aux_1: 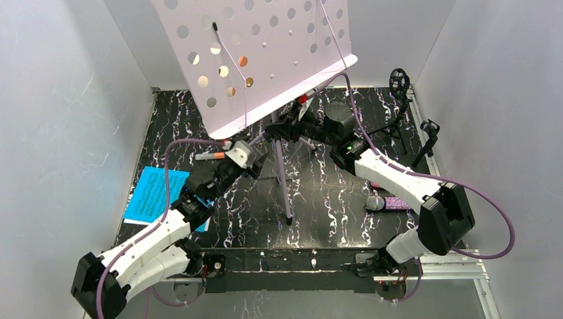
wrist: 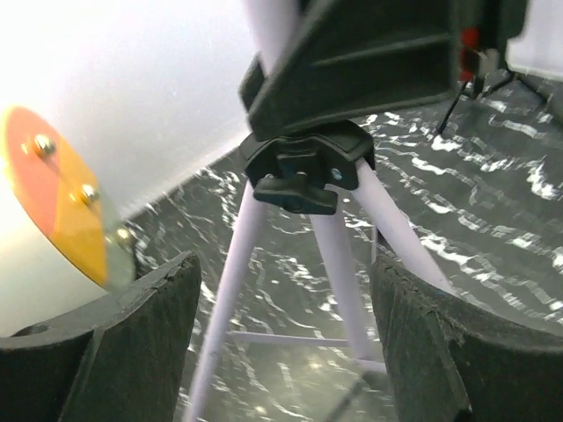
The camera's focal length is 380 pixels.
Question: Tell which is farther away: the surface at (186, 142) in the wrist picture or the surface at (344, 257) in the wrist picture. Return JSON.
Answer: {"answer": "surface at (186, 142) in the wrist picture"}

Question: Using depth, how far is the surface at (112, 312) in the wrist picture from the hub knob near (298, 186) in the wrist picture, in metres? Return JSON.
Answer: {"answer_m": 0.092}

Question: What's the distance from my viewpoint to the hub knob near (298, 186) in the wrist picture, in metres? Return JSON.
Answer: {"answer_m": 0.160}

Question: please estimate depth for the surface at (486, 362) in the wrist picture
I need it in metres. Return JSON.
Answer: {"answer_m": 0.061}

